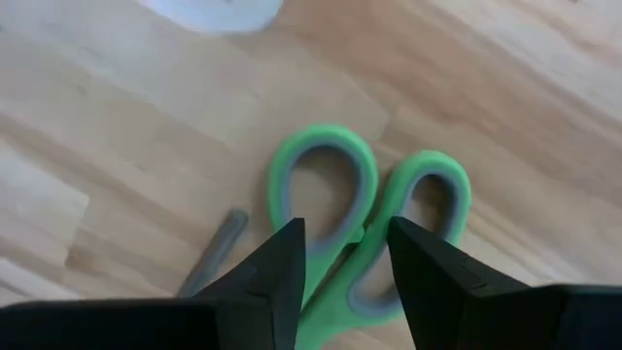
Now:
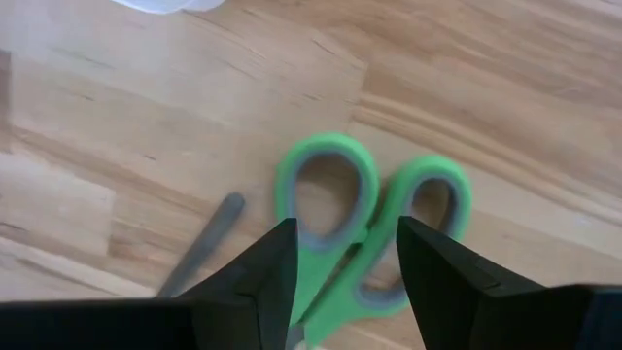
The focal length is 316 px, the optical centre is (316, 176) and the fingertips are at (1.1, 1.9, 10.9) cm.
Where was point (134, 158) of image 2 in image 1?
[119, 165]
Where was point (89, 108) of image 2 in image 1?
[80, 102]
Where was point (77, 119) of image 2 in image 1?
[62, 111]
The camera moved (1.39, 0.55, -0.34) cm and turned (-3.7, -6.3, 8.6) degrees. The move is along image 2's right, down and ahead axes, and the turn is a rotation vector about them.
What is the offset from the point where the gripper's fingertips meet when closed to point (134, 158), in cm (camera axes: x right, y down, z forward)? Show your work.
Same point in image 1: (119, 165)
Lens distortion: small
Corrected for the turn = (119, 165) rotated by (3.7, 6.3, -8.6) degrees = (163, 171)
Disparity in x = 163 − 134 = 29 px
Pixels from centre = 163 − 316 = -153 px
Depth = (focal length × move right − pixels from centre × move ahead) / disparity = (316 × 1.39 − (-153) × (-0.34)) / 29 = (439.24 − 52.02) / 29 = 387.22 / 29 = 13.4 cm
Right of the camera = (x − centre x) × depth / focal length = (134 − 316) × 13.4 / 316 = -7.7 cm
Down from the camera = (y − centre y) × depth / focal length = (158 − 176) × 13.4 / 316 = -0.8 cm
Offset = (right, down, depth) − fingertips = (-7.7, -0.8, 13.4) − (1.1, 1.9, 10.9) = (-8.8, -2.7, 2.5) cm
Between the fingers? no
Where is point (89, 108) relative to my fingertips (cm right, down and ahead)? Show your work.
Same point in image 1: (80, 102)
Lens distortion: small
Corrected for the turn = (80, 102) rotated by (3.7, 6.3, -8.6) degrees = (118, 118)
Disparity in x = 118 − 89 = 29 px
Pixels from centre = 118 − 316 = -198 px
Depth = (focal length × move right − pixels from centre × move ahead) / disparity = (316 × 1.39 − (-198) × (-0.34)) / 29 = (439.24 − 67.32) / 29 = 371.92 / 29 = 12.8 cm
Right of the camera = (x − centre x) × depth / focal length = (89 − 316) × 12.8 / 316 = -9.2 cm
Down from the camera = (y − centre y) × depth / focal length = (108 − 176) × 12.8 / 316 = -2.8 cm
Offset = (right, down, depth) − fingertips = (-9.2, -2.8, 12.8) − (1.1, 1.9, 10.9) = (-10.3, -4.7, 1.9) cm
Between the fingers? no
